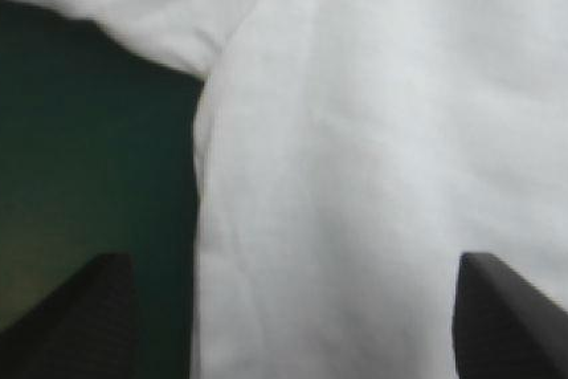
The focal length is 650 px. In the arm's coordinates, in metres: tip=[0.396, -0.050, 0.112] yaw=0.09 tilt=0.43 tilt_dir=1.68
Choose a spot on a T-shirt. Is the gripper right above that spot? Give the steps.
T-shirt: pixel (452, 43)
Spot straight below the gripper: (300, 270)
Error right in the picture ≈ 0.039 m
Error up in the picture ≈ 0.054 m
Picture right, in the arm's axes = (cos(yaw), sin(yaw)) = (cos(0.09), sin(0.09)) = (0.996, 0.090)
Picture up, in the arm's axes = (-sin(yaw), cos(yaw)) = (-0.090, 0.996)
Move = error right × picture right + error up × picture up = 0.039 × (0.996, 0.090) + 0.054 × (-0.090, 0.996) = (0.034, 0.057) m
Goal = tip + move = (0.396, -0.050) + (0.034, 0.057) = (0.430, 0.007) m
Length of the move = √(0.034² + 0.057²) = 0.066 m
Lined up (within 0.02 m)? 0.066 ≥ 0.02, so no
